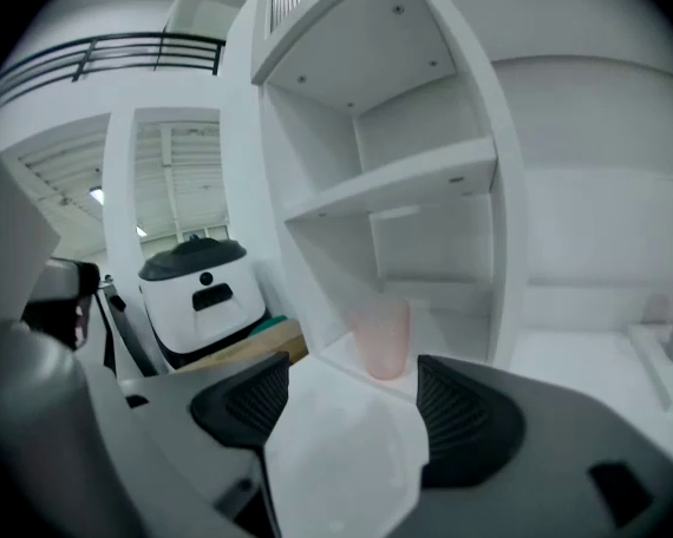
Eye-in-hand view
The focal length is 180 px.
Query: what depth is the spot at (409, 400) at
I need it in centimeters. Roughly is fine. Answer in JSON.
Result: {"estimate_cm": 18}
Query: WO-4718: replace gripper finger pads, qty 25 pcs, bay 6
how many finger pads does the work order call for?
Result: 25 pcs
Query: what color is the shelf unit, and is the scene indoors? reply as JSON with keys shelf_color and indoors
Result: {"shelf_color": "white", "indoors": true}
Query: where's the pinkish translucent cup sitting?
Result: in the bottom of the white shelf unit
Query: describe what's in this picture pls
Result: A wrist-camera view of two black-padded gripper fingers facing a white shelf unit with a translucent pinkish cup in it, with a white and black machine and a railing in the background.
